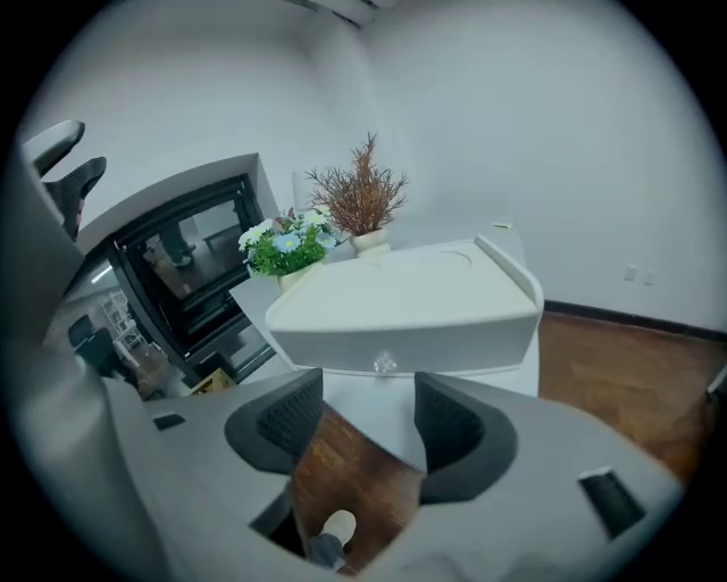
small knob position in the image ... (x=385, y=365)
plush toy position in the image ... not in frame
